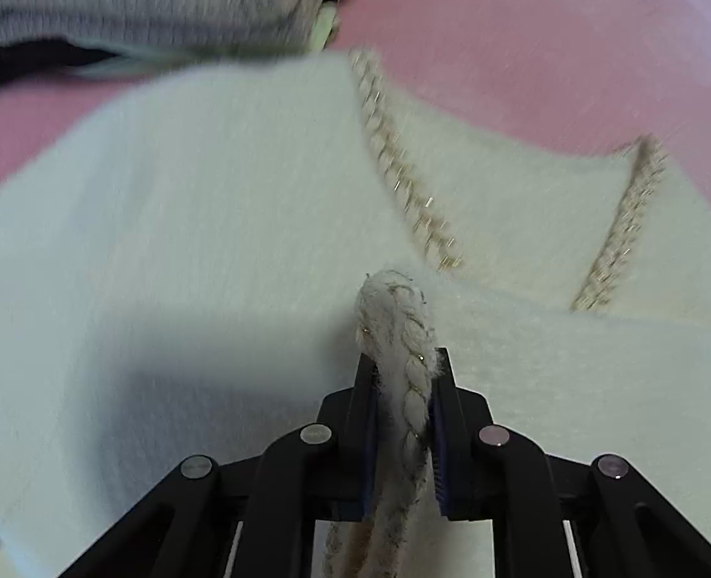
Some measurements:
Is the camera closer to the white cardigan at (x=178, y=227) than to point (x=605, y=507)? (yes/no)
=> no
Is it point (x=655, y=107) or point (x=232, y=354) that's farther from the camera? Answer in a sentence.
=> Point (x=655, y=107) is the more distant one.
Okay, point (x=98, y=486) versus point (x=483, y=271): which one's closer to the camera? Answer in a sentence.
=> Point (x=98, y=486) is the nearer one.
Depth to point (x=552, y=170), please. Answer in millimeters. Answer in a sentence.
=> It's roughly 184 mm from the lens.
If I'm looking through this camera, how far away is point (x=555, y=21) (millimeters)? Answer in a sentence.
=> Point (x=555, y=21) sits about 220 mm away.
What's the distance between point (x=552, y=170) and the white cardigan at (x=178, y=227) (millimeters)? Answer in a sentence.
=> My estimate is 187 mm.
